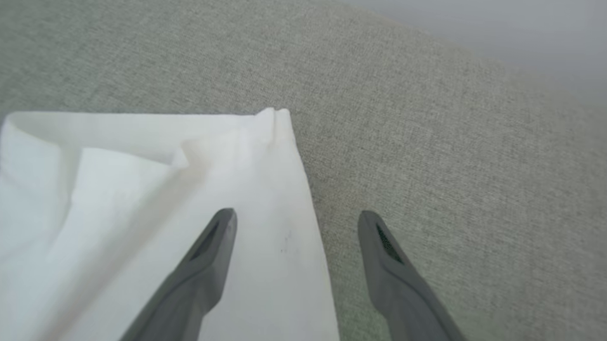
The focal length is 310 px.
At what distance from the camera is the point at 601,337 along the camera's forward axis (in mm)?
135

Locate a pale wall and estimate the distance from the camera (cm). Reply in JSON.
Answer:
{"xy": [529, 8], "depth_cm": 27.5}

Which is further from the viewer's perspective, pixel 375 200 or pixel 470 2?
pixel 470 2

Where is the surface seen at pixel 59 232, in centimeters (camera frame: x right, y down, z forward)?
(-9.9, 2.5, 12.2)

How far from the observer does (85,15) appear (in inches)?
6.79

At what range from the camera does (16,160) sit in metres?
0.129

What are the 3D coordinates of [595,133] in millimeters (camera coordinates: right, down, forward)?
(166, -21, 172)

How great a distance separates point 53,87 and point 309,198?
14.2cm

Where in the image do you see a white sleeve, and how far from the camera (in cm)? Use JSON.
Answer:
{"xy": [117, 198], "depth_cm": 12.7}

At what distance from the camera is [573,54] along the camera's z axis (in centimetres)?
29.3

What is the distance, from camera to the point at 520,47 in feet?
1.028

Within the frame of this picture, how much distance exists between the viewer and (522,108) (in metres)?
0.173

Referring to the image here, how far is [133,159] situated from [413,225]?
0.129 metres

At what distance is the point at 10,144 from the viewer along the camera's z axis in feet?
0.429

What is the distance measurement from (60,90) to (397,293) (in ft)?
0.591

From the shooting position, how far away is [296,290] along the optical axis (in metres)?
0.125

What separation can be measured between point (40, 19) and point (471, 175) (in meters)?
0.251

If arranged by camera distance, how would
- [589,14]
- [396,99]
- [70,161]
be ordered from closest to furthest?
[70,161] < [396,99] < [589,14]

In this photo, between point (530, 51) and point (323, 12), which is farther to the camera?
point (530, 51)
